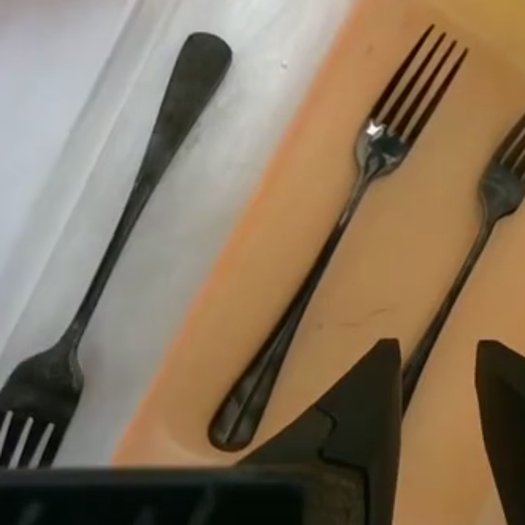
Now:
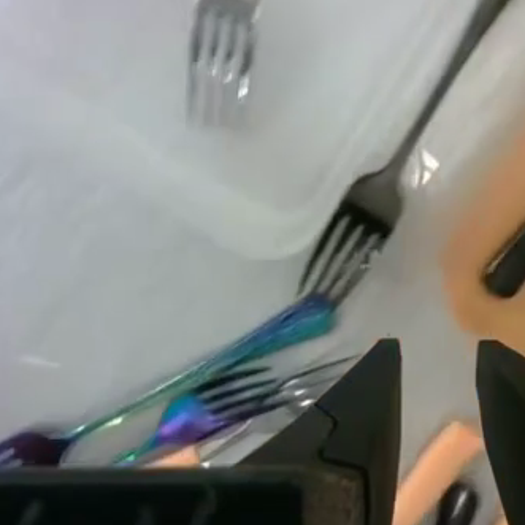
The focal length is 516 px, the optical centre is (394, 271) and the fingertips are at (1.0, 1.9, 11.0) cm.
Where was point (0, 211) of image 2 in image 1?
out of view
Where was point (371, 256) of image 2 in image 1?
[50, 453]
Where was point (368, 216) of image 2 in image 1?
[38, 406]
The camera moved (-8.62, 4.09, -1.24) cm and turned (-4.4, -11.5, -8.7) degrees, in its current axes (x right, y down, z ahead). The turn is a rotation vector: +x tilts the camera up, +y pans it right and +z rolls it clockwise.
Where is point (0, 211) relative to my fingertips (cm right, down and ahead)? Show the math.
Match in image 1: out of view, so can't triangulate
Estimated depth ~ 22.0 cm
Right of the camera ~ -17.1 cm
Down from the camera ~ -2.6 cm
Offset = (right, down, depth) - fingertips = (-17.1, -2.6, 22.0) - (1.0, 1.9, 11.0) = (-18.1, -4.5, 11.0) cm
Would closing now pinch that exact spot? no
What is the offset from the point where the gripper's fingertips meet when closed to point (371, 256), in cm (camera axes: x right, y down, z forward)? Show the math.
Match in image 1: (50, 453)
Lens distortion: small
Corrected for the turn = (50, 453) rotated by (4.4, 11.5, 8.7) degrees = (171, 353)
Parallax in x = 171 - 371 = -200 px
Pixels from centre = 171 - 394 = -223 px
Depth = (focal length * move right - pixels from centre * move ahead) / parallax = (516 * (-8.62) - (-223) * (-1.24)) / (-200) = (-4447.92 - 276.52) / (-200) = -4724.44 / (-200) = 23.6 cm
Right of the camera = (x - centre x) * depth / focal length = (371 - 394) * 23.6 / 516 = -1.1 cm
Down from the camera = (y - centre y) * depth / focal length = (256 - 271) * 23.6 / 516 = -0.7 cm
Offset = (right, down, depth) - fingertips = (-1.1, -0.7, 23.6) - (1.0, 1.9, 11.0) = (-2.1, -2.6, 12.6) cm
Would closing now pinch that exact spot? no
